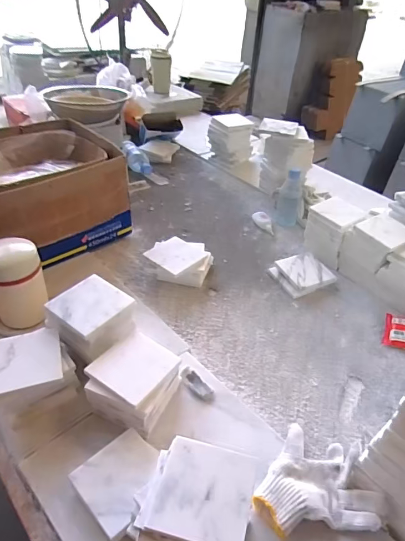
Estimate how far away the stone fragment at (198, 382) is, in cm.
67.3
